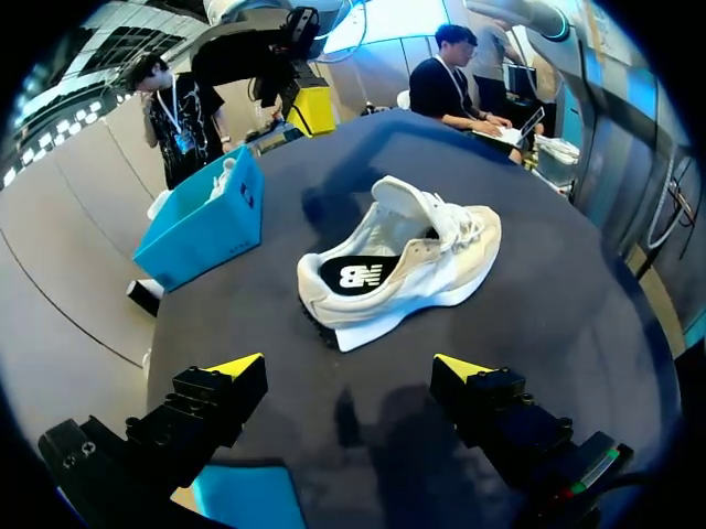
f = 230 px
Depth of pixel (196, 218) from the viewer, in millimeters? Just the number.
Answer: 367
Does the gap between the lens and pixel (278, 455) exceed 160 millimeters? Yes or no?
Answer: Yes.
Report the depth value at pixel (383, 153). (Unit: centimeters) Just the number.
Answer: 58.1
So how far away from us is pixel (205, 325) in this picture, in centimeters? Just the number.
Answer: 36.4
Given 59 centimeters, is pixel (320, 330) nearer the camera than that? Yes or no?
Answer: Yes.
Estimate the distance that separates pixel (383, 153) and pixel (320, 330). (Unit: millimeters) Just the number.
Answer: 514
